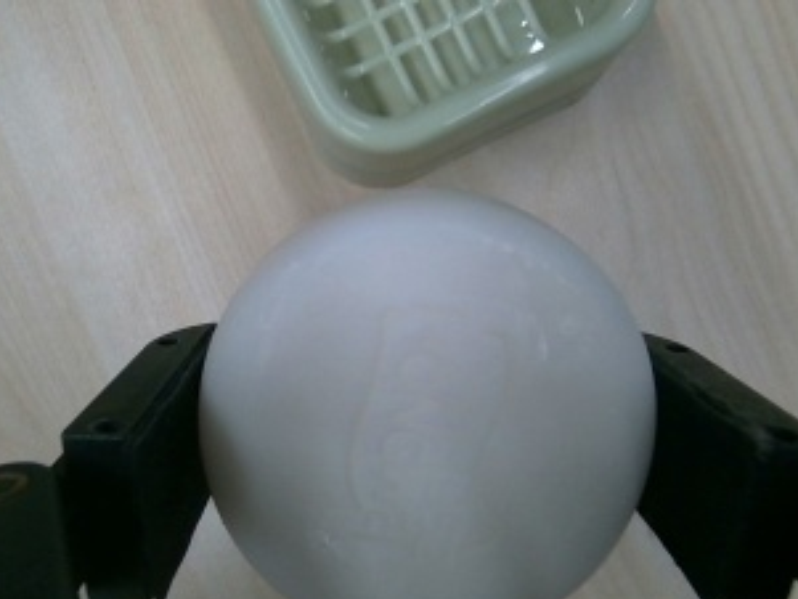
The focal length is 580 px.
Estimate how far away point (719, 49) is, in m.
0.157
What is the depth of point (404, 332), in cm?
6.9
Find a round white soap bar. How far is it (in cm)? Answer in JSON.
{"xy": [428, 398], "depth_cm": 7.0}
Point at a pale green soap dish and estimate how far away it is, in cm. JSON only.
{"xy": [420, 72], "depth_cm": 14.4}
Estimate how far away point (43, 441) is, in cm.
16.6
